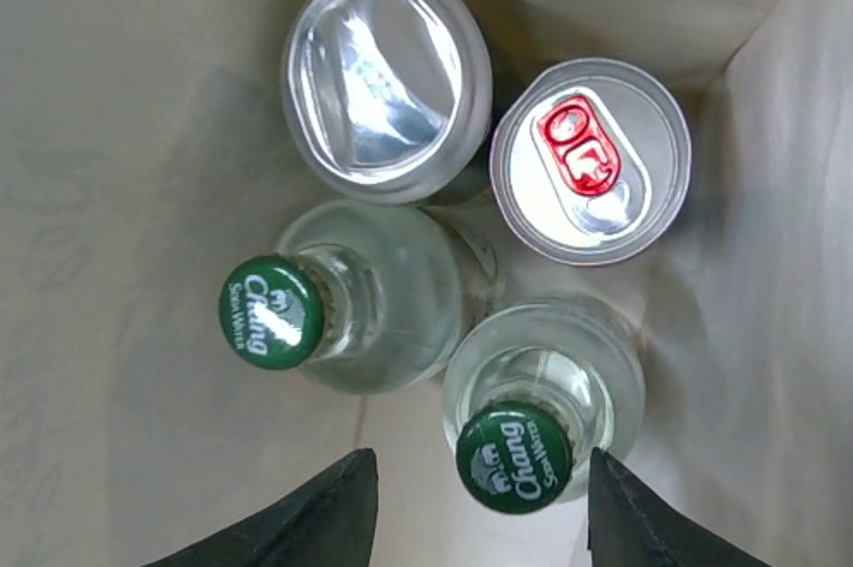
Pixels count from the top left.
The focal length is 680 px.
Could you check which is nearer to the camera, the green-capped bottle at (370, 294) or the green cap at (515, 461)? Tell me briefly.
Answer:
The green cap is closer to the camera.
Could a parallel gripper set to 1.6 cm close around the green cap at (515, 461)?
Answer:
No
